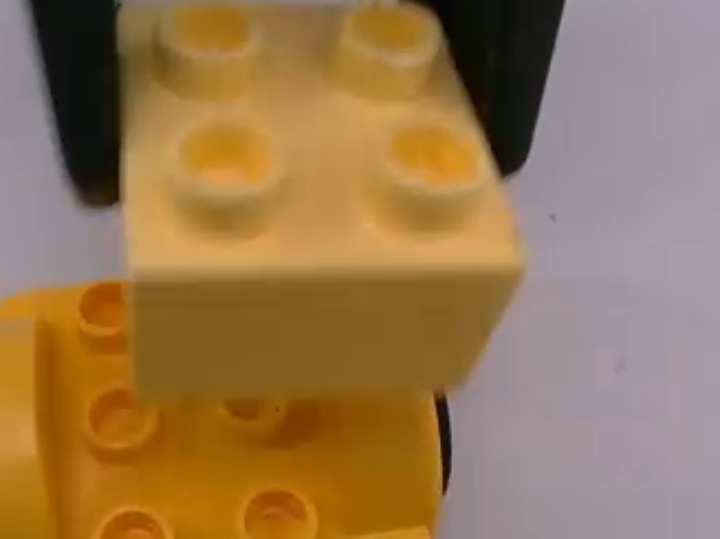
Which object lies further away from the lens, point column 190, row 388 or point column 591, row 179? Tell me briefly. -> Looks like point column 591, row 179.
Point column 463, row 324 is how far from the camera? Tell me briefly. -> 73 millimeters from the camera.
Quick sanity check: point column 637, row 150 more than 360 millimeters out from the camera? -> No.
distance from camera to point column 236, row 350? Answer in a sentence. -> It's about 70 millimeters away.
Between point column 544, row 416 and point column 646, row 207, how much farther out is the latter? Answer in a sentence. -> It's 28 millimeters deeper.
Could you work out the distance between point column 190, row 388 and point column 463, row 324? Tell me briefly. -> 24 millimeters or so.
